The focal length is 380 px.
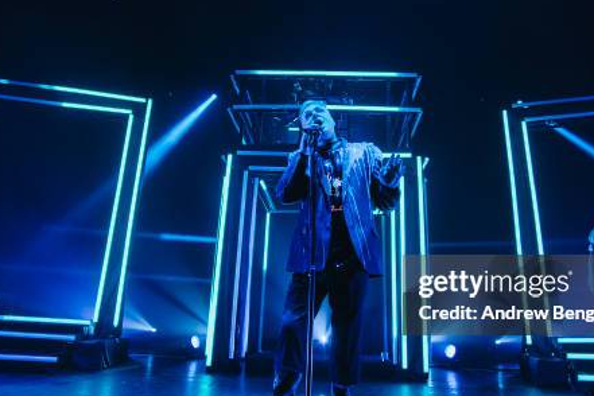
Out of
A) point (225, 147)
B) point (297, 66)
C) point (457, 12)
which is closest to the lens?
point (457, 12)

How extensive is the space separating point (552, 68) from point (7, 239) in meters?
8.91

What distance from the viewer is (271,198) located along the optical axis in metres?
5.87

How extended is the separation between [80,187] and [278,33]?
4257 mm

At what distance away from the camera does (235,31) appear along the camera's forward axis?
5652mm

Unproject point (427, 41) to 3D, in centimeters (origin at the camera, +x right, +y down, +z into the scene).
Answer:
(194, -232, 550)

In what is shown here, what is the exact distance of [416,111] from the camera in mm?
4841

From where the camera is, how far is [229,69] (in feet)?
20.7

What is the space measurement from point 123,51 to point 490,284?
272 inches

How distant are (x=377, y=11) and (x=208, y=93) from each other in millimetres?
3326

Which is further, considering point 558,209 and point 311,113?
point 558,209

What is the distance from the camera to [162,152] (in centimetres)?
725

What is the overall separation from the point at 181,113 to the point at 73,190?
2.23m

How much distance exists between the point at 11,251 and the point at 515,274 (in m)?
8.15

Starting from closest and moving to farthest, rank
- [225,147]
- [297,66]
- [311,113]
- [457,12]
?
[311,113], [457,12], [297,66], [225,147]

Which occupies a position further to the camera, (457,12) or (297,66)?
(297,66)

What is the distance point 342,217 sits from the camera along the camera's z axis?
6.91ft

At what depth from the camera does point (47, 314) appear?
6445 millimetres

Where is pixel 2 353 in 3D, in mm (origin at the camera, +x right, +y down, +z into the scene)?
(-3230, 1720, 4462)

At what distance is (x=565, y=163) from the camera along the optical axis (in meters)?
6.41

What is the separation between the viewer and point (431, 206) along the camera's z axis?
687 centimetres

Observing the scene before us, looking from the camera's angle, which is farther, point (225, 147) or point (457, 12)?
point (225, 147)

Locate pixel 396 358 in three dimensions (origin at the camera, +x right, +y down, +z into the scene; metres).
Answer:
(1.14, 1.83, 4.22)
